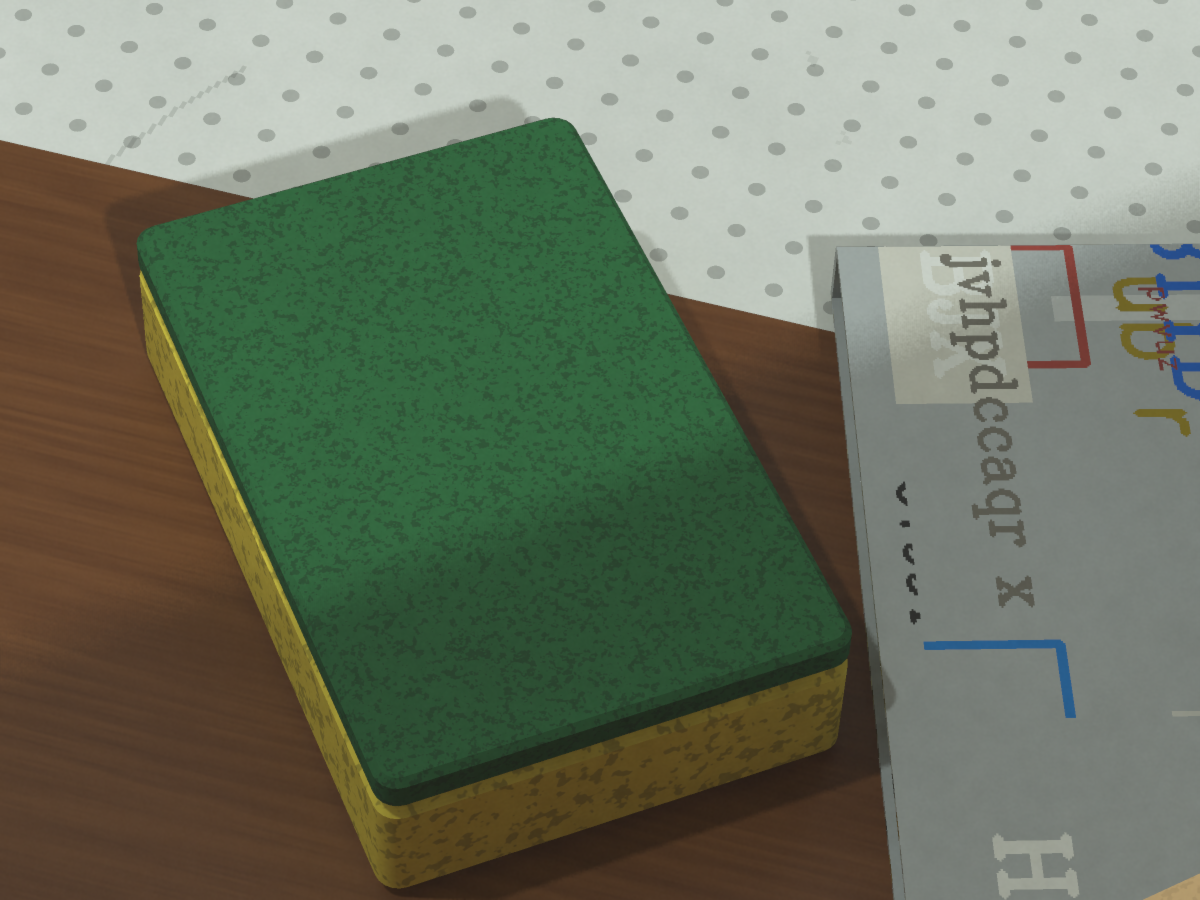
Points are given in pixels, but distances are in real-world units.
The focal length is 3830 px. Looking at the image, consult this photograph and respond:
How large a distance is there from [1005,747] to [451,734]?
0.077m

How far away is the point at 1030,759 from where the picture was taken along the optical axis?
0.514 meters

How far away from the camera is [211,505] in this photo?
551 millimetres

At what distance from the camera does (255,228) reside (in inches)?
21.64

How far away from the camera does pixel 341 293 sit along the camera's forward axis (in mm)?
542

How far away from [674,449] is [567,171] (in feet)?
0.177

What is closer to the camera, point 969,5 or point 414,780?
point 414,780

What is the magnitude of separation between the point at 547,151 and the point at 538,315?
3.2 cm

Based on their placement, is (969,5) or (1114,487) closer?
(1114,487)

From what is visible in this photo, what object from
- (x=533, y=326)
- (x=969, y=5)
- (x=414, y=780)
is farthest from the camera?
(x=969, y=5)

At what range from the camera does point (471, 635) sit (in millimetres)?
505

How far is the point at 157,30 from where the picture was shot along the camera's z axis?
0.612m

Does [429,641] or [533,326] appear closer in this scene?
[429,641]

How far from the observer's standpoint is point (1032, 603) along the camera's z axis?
53.1 centimetres

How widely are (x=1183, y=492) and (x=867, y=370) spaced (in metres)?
0.049

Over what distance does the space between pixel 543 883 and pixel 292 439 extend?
0.230 ft

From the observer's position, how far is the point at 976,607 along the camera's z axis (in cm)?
53.0

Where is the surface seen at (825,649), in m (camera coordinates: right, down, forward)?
(0.030, 0.026, 0.506)

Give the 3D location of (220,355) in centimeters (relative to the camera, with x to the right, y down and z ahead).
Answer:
(-5.3, -1.3, 53.4)

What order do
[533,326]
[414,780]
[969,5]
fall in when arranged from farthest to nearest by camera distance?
[969,5], [533,326], [414,780]

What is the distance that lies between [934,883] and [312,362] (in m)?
0.114

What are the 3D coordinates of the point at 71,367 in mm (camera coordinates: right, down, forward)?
(-78, -12, 567)

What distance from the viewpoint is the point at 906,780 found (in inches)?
20.13
